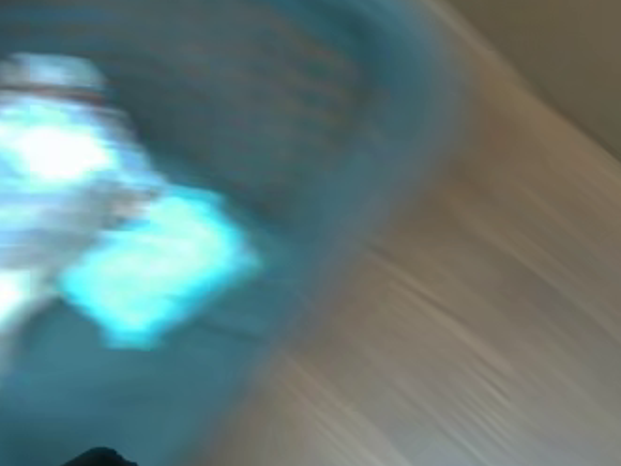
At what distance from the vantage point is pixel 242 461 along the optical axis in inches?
17.81

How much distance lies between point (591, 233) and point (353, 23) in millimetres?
328

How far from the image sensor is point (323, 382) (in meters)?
0.48

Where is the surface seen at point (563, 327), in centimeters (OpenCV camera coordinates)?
(22.5, 8.4, 51.3)

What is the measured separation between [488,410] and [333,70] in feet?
1.19

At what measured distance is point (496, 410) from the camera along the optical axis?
1.564 ft

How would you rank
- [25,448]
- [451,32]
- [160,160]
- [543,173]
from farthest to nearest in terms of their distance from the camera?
[451,32] > [543,173] > [160,160] > [25,448]

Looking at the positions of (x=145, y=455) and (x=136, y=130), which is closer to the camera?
(x=145, y=455)

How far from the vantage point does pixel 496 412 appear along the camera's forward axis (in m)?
0.48

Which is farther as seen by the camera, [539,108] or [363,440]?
[539,108]

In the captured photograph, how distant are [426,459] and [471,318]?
0.13m

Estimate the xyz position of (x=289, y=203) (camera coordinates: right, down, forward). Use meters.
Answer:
(-0.016, -0.025, 0.546)

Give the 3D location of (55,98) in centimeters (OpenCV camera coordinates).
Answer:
(-17.2, -9.1, 45.0)

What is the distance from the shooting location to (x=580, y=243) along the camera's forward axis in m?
0.55

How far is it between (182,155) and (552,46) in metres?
0.39

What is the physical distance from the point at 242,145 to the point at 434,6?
289 millimetres

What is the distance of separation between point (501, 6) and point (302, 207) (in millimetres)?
323

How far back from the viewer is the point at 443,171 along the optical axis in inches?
22.80

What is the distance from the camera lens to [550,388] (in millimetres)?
488

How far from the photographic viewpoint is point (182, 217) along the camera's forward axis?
0.48 meters

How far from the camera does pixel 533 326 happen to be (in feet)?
1.68

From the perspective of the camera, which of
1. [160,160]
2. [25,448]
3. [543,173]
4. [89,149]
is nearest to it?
[25,448]

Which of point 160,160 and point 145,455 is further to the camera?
point 160,160
